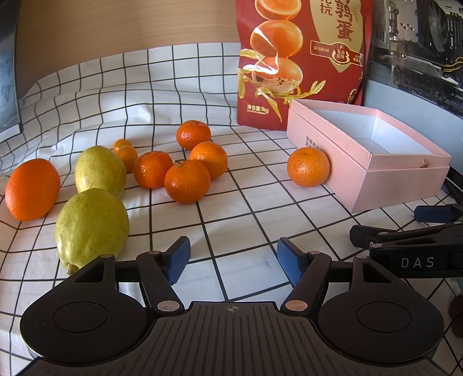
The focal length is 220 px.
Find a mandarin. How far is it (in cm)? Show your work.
Position in the image: (187, 183)
Edges: (164, 181), (210, 181)
Size in pixels = 210 - 164 = 46 px
Real size ~ 4.4 cm
Depth = focal length * real size / size in pixels = 220 * 4.4 / 46 = 21.0 cm
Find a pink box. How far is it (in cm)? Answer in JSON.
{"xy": [383, 163], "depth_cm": 16.7}
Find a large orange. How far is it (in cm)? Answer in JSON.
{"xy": [307, 166], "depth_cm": 21.6}
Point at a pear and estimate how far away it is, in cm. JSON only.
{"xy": [92, 224], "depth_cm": 12.2}
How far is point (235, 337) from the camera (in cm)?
4.7
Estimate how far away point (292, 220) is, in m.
0.195
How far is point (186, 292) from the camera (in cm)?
13.6
